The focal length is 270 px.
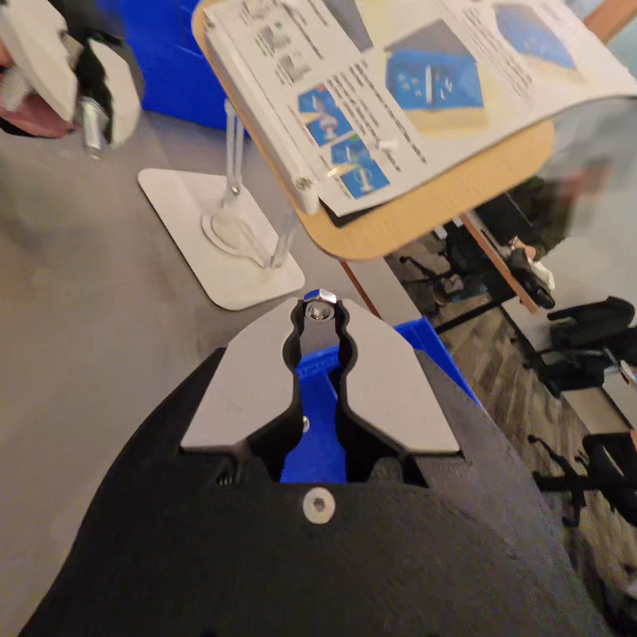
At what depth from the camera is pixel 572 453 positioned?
3016 millimetres

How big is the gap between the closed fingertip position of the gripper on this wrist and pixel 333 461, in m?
0.24

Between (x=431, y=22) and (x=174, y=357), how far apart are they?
407mm

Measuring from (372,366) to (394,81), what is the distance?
289mm

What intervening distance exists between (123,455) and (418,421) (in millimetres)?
72

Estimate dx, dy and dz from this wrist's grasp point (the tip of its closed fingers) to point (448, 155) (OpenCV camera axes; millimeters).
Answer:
(112, -133, 86)

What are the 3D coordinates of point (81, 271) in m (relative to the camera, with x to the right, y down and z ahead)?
(-0.223, -0.044, 0.251)

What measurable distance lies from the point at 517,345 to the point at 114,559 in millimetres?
4600

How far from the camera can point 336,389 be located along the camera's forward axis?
363 millimetres

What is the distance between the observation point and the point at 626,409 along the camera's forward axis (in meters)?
3.74

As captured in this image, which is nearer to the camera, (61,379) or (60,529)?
(60,529)

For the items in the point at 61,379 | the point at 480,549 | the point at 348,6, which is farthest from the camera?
the point at 348,6

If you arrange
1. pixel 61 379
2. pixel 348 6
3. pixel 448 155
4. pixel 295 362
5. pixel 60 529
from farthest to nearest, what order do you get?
pixel 348 6, pixel 448 155, pixel 61 379, pixel 60 529, pixel 295 362

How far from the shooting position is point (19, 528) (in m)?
0.16

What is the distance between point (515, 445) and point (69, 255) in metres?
3.06

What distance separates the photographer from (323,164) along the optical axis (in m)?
0.24

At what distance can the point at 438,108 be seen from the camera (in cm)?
23.9

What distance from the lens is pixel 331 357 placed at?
27.4 centimetres

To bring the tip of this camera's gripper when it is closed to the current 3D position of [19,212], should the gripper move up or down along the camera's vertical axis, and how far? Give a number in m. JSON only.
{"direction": "up", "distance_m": 0.089}

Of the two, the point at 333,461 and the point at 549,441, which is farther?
the point at 549,441

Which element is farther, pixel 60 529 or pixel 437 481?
pixel 60 529

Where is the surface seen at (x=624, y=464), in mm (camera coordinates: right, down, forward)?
(2377, 1136, 2073)

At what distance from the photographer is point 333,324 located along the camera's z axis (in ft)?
1.40

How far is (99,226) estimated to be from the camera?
0.924ft

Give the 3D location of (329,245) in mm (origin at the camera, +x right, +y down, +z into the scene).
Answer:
(10, -62, 227)

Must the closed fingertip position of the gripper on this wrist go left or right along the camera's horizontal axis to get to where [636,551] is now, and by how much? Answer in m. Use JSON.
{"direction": "right", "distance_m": 3.264}

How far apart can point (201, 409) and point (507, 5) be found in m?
0.45
